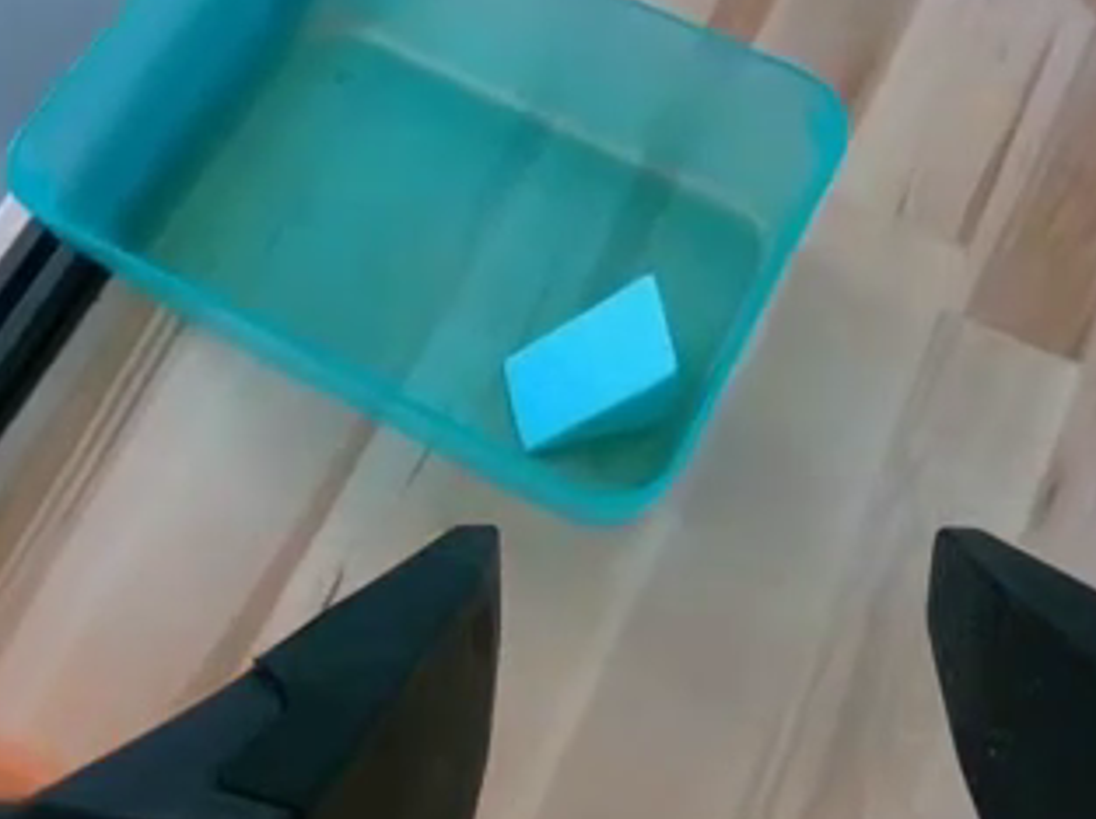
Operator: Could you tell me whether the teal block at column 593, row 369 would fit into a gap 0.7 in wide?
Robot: no
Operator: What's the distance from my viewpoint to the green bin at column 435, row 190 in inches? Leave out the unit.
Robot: 13.6
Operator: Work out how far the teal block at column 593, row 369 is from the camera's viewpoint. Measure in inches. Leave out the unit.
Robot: 12.0
